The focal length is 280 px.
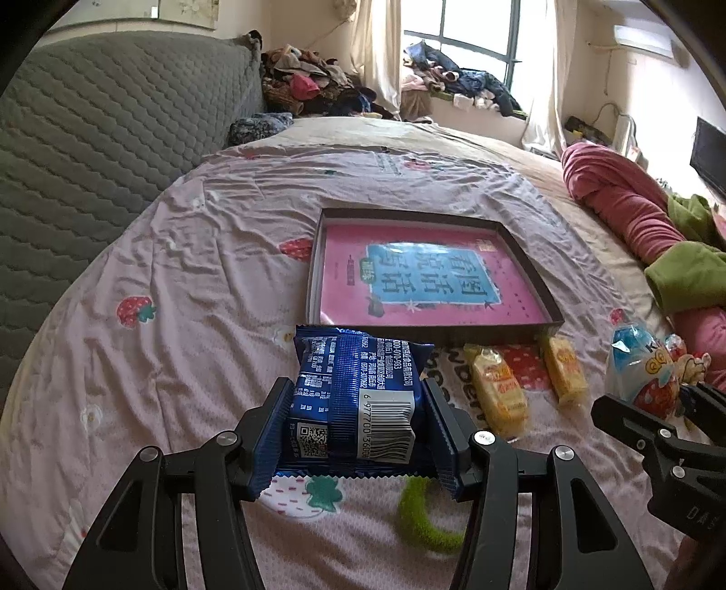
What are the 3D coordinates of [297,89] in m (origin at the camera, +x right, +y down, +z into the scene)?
(-0.350, -1.280, 1.219)

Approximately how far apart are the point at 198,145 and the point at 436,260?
889 millimetres

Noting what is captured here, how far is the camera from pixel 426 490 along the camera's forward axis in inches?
6.68

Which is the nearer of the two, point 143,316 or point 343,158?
point 143,316

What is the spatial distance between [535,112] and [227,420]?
10.948 feet

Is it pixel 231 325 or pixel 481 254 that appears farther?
pixel 481 254

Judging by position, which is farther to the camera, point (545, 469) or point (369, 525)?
point (369, 525)

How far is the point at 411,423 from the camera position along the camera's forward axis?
0.099m

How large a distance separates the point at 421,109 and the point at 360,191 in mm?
2322

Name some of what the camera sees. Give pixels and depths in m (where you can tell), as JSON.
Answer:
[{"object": "dark shallow box", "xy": [536, 282], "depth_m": 0.337}, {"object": "green fuzzy ring", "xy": [421, 521]}, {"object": "blue snack packet", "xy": [356, 395], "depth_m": 0.105}, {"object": "grey quilted headboard", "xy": [91, 150]}]

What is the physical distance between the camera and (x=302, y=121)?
3.956 ft

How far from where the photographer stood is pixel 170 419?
0.196 metres

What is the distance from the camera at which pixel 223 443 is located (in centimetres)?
7.1

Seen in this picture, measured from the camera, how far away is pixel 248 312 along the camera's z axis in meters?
0.297

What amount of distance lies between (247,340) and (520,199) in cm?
66.4

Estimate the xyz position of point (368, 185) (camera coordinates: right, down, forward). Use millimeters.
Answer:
(19, -249, 520)

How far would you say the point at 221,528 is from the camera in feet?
0.136

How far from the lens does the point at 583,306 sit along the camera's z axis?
0.328m
